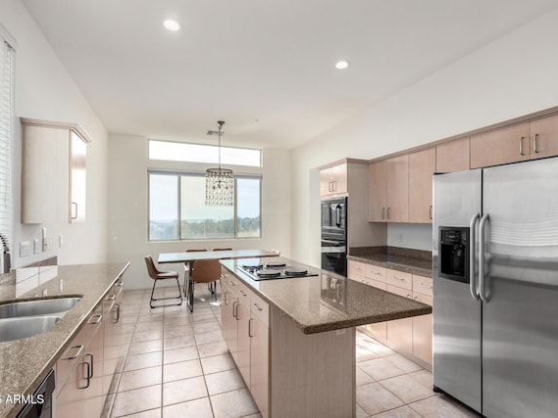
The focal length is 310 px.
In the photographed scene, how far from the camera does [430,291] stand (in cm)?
274

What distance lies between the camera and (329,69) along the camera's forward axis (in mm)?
3277

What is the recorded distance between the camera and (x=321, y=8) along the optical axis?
92.0 inches

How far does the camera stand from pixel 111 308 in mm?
2310

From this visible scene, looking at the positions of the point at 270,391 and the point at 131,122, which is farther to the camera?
the point at 131,122

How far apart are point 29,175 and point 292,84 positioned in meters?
2.70

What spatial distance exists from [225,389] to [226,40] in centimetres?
299

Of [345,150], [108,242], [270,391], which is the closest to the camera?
[270,391]

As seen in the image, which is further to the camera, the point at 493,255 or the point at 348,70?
the point at 348,70

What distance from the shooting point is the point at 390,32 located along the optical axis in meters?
2.61

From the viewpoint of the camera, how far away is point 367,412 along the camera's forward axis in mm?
2194

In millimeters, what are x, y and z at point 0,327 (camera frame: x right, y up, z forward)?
(-1366, -583, 1552)

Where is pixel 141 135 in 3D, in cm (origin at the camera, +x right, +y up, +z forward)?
(-263, 142, 598)

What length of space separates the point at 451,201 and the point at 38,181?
3.14 meters

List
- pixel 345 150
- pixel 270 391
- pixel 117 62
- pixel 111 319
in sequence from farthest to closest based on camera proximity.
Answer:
pixel 345 150, pixel 117 62, pixel 111 319, pixel 270 391

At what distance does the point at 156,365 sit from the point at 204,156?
448cm

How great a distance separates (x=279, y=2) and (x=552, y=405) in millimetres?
3126

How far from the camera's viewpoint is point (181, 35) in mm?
2696

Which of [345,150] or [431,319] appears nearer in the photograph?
[431,319]

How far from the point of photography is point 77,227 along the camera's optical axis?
156 inches

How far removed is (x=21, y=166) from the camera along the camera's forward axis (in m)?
2.33

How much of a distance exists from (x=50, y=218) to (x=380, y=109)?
385 cm

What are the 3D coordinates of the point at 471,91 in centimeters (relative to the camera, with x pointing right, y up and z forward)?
(185, 113, 290)
